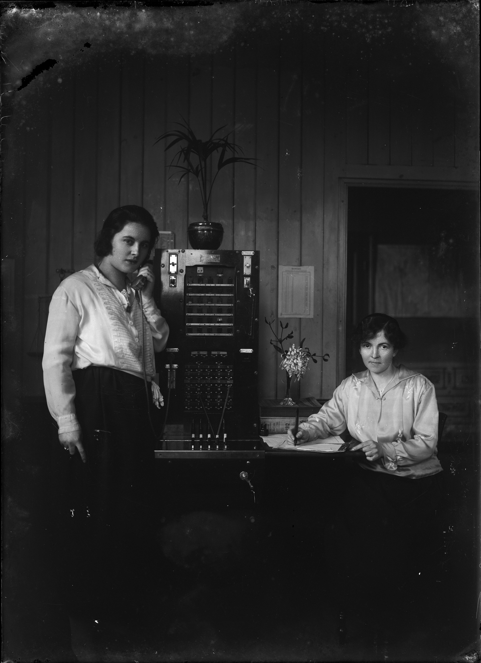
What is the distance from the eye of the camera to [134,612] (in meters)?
2.12

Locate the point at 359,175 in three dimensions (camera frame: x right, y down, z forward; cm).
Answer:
(76, -100, 317)

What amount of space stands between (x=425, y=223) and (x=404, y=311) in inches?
73.0

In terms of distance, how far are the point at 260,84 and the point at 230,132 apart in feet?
1.02

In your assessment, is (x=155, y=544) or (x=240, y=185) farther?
(x=240, y=185)

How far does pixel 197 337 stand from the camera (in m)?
2.67

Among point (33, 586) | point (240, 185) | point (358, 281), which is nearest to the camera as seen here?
point (33, 586)

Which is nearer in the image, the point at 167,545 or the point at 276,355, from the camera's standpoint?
the point at 167,545

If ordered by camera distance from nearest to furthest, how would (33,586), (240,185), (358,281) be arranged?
1. (33,586)
2. (240,185)
3. (358,281)

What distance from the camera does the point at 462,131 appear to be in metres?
2.40

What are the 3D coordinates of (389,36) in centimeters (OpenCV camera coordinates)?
(69, -137, 231)

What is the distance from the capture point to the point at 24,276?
2.39 metres

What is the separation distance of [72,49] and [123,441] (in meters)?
1.80

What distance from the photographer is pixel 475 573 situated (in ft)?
7.26

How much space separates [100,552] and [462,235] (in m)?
2.22

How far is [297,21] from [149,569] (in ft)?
8.39

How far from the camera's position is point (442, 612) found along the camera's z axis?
84.2 inches

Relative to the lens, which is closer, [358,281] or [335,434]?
[335,434]

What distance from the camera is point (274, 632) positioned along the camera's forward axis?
2116 mm

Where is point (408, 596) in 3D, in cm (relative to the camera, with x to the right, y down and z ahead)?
(73, 116, 217)

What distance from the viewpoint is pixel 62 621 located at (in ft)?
6.94

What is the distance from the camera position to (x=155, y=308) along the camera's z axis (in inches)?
100.0

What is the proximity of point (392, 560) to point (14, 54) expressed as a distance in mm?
2810
